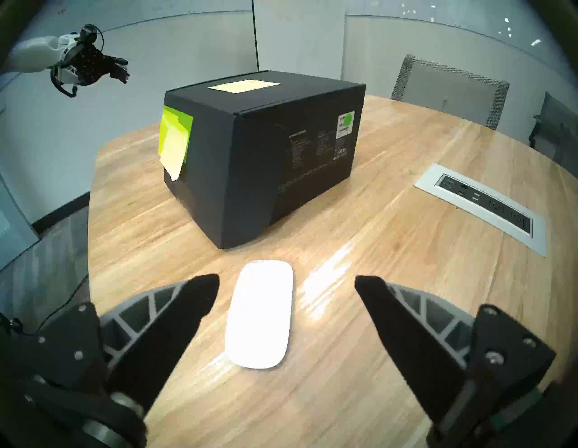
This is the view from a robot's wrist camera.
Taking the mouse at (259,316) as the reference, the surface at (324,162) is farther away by 4.7 inches.
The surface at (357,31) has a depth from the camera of 86.2 inches.
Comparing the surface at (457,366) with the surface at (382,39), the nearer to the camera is the surface at (457,366).
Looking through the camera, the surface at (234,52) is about 72.4 inches away.
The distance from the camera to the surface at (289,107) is 8.7 inches.
